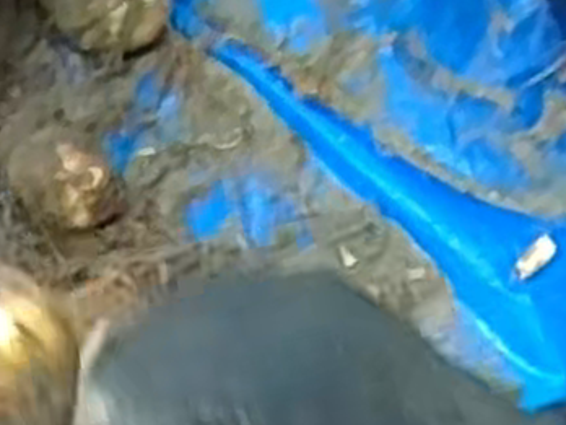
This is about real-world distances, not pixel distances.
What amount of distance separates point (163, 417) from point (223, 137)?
1.010ft

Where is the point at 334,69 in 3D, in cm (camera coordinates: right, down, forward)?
(2.3, -6.4, 59.2)

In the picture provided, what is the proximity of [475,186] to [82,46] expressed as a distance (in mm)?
181

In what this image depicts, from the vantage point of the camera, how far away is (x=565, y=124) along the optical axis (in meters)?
0.585

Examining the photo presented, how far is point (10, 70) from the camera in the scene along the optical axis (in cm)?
56.3

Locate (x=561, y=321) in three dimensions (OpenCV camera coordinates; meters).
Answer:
(0.111, 0.043, 0.547)

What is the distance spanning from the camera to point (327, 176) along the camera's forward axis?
0.568 m

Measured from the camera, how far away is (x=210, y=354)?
0.272 metres

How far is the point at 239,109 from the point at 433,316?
121mm

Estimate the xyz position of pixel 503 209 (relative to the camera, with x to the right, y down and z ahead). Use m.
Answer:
(0.092, -0.002, 0.571)

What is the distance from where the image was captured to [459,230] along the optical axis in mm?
553

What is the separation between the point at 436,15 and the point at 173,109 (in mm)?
131

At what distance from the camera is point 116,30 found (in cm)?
56.0

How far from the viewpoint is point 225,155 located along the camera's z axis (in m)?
0.567

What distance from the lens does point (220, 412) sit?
0.269m

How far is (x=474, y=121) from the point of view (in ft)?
1.921

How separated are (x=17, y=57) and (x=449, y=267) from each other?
0.210 m
